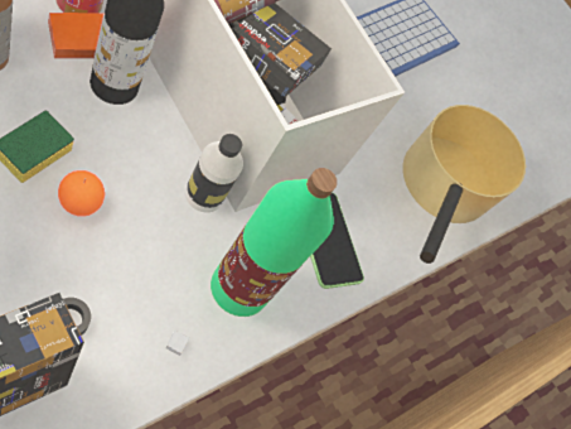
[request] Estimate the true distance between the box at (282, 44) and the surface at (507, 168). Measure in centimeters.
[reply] around 45.8 cm
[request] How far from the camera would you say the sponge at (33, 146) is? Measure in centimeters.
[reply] around 108.1 cm
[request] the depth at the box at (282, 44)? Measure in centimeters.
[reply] around 112.4 cm
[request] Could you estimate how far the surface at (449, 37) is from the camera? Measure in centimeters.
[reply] around 150.1 cm
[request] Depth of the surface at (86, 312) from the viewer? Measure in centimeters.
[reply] around 101.1 cm
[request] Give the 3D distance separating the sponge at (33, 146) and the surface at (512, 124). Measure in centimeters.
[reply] around 85.6 cm
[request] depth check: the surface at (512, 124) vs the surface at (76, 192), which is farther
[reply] the surface at (512, 124)
